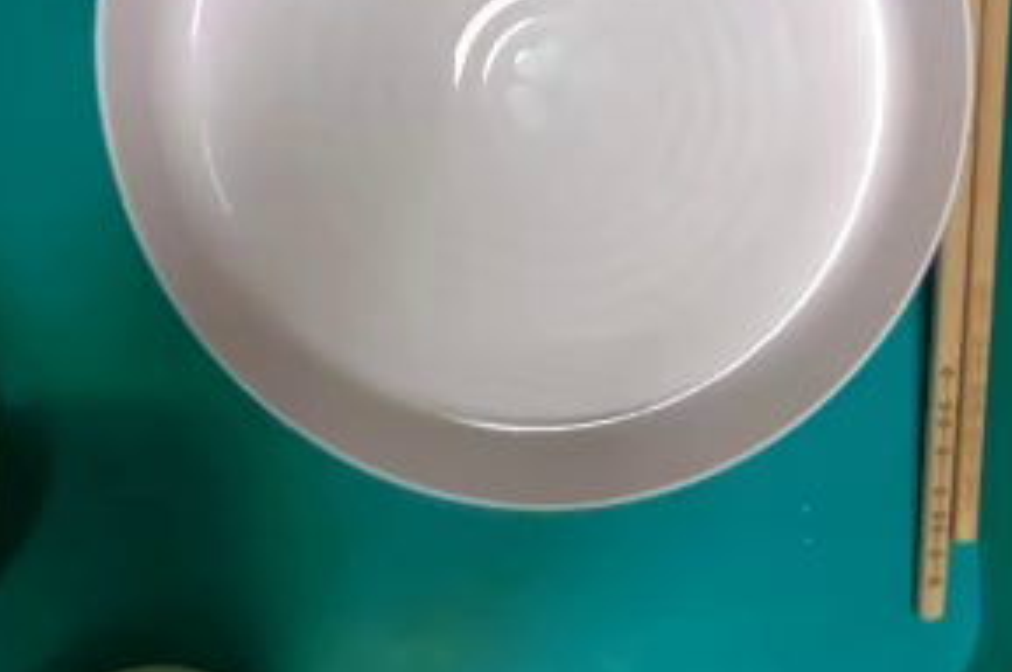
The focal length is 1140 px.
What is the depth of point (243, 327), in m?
0.24
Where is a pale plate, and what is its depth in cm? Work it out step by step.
Pixel: (537, 12)
Opposite edges: (110, 131), (964, 131)
Size in the image = 964 − 110 = 854 px
True size ≈ 18.4 cm
Depth = focal length × true size / size in the image = 1140 × 18.4 / 854 = 24.6 cm
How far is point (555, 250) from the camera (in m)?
0.27
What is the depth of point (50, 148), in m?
0.24
